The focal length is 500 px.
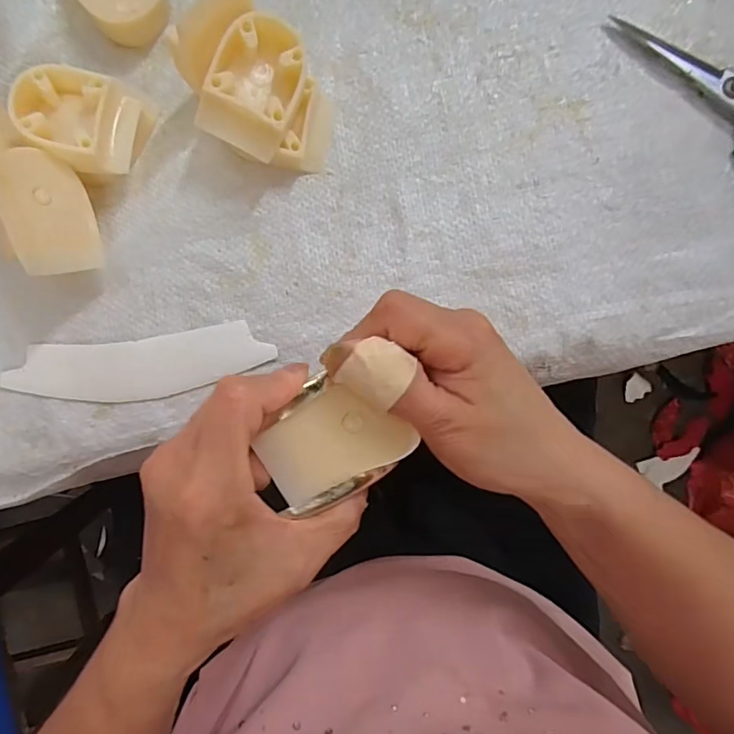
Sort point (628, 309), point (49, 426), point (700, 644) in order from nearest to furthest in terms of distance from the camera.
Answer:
point (700, 644)
point (49, 426)
point (628, 309)

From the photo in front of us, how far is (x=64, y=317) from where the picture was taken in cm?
27.3

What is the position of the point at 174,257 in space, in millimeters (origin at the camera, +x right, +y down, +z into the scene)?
(-115, -65, 285)

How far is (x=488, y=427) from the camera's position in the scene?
199 millimetres

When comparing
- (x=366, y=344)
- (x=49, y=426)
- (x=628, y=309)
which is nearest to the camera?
(x=366, y=344)

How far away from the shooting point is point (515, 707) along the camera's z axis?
0.23 m

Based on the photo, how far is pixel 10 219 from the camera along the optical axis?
0.22m

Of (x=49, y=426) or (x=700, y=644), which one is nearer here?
(x=700, y=644)

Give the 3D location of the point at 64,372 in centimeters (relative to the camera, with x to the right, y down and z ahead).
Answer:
(-17.7, 0.3, 27.0)

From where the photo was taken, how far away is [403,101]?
30.2 cm

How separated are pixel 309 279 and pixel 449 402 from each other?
0.13 metres

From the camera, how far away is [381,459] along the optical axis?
210 millimetres

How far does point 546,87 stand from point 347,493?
0.864ft

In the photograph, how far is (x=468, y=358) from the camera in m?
0.20

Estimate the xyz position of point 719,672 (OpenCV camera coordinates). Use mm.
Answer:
(146, 131, 239)

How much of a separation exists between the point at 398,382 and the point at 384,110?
0.628 feet

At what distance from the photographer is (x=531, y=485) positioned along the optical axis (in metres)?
0.21

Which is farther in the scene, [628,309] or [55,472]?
[628,309]

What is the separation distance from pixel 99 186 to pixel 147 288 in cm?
6.6

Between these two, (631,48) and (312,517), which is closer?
(312,517)

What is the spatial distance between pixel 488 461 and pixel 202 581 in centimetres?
11.7

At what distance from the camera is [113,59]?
0.944ft

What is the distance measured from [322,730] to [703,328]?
0.29 meters
